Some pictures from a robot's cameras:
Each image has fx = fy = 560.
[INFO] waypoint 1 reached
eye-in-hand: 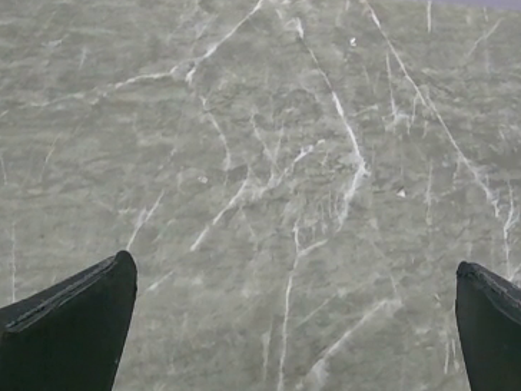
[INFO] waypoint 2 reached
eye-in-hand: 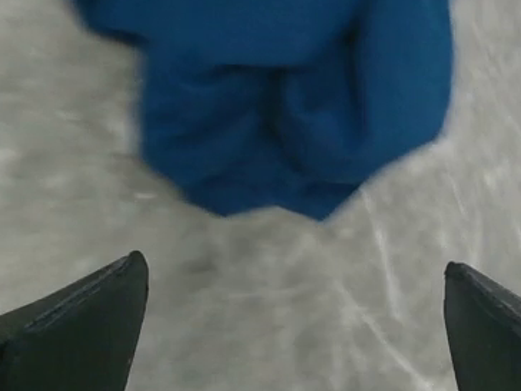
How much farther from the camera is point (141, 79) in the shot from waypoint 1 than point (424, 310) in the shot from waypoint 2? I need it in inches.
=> 6.2 inches
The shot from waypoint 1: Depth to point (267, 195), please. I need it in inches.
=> 18.6 inches
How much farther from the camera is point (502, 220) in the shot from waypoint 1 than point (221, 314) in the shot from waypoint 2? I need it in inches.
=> 7.6 inches
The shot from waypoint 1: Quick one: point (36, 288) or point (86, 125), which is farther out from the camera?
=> point (86, 125)
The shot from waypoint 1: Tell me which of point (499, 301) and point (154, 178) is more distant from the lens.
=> point (154, 178)
